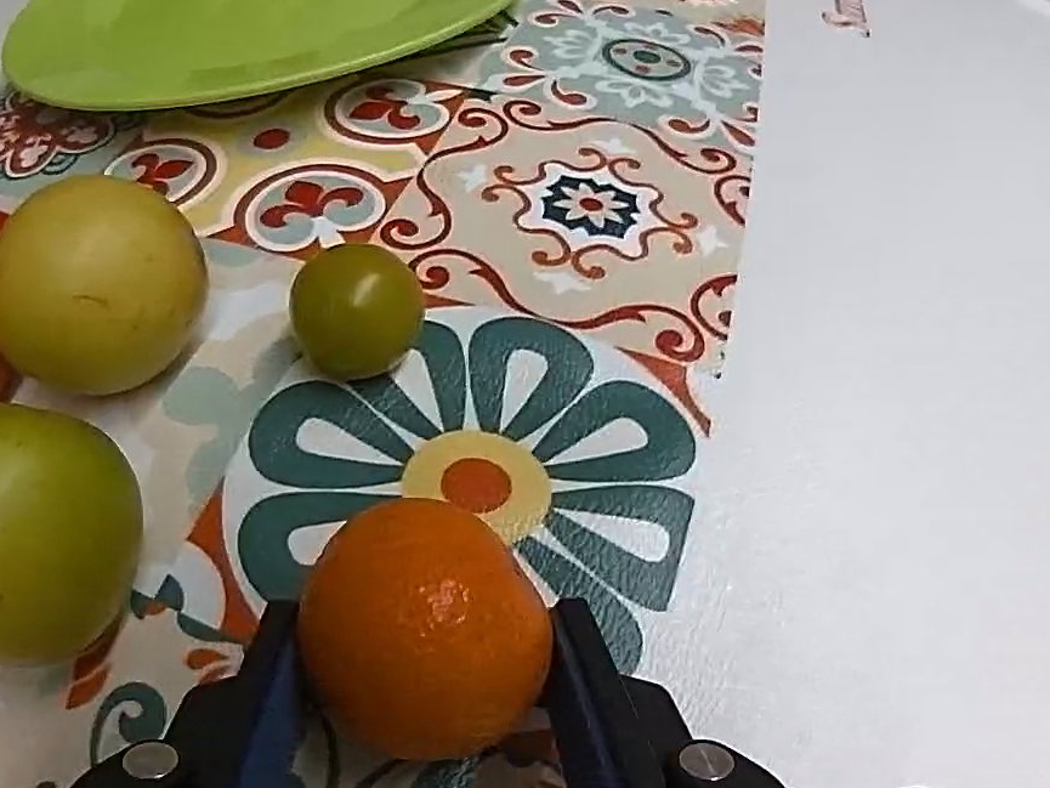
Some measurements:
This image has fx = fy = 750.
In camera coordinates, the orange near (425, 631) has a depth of 4 inches.
